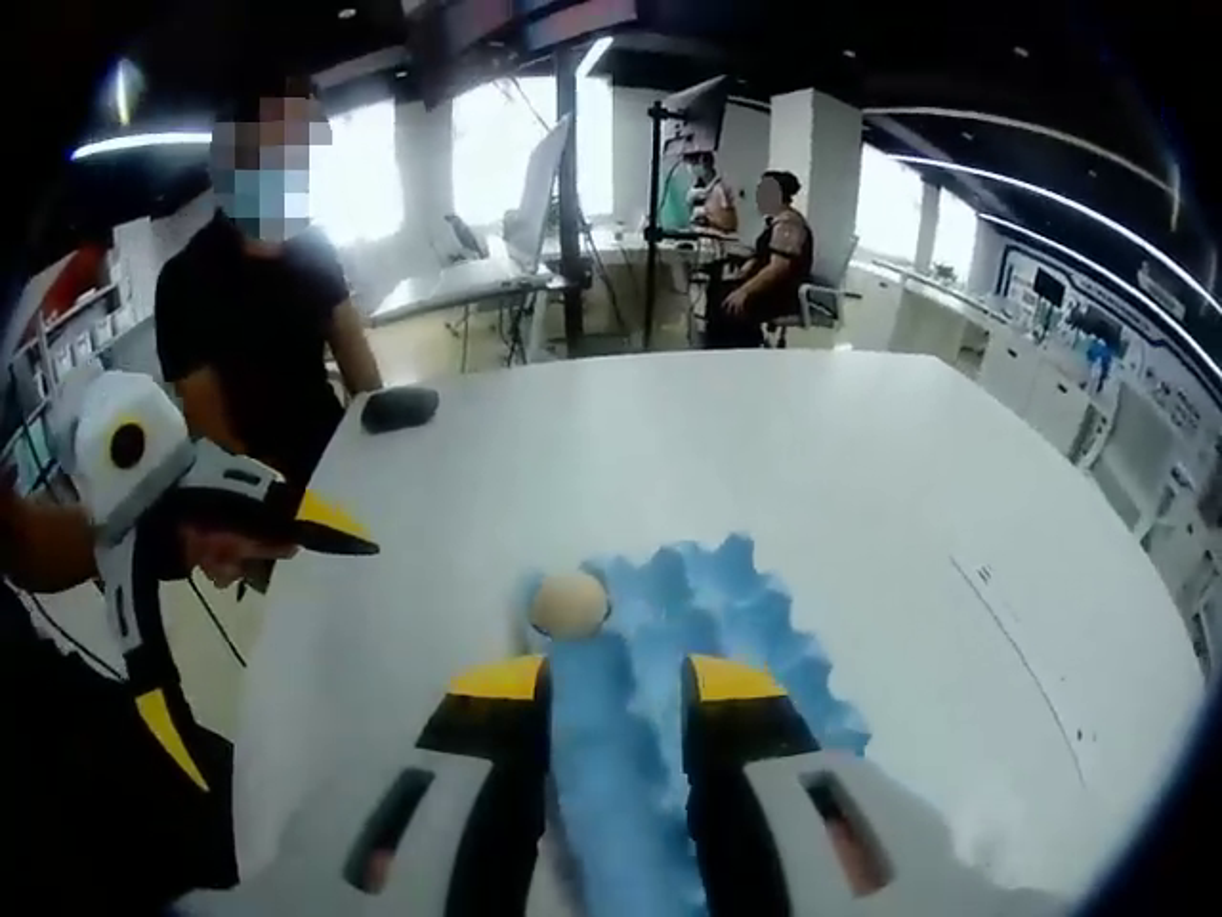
Does the dark computer mouse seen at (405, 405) fall short of being as far from the camera as the tan egg seen at (569, 610)?
A) no B) yes
A
If a point cloud filter discards everything beyond a cutoff distance, which of the tan egg seen at (569, 610) or the dark computer mouse could survive while the other is cut?
A) the tan egg B) the dark computer mouse
A
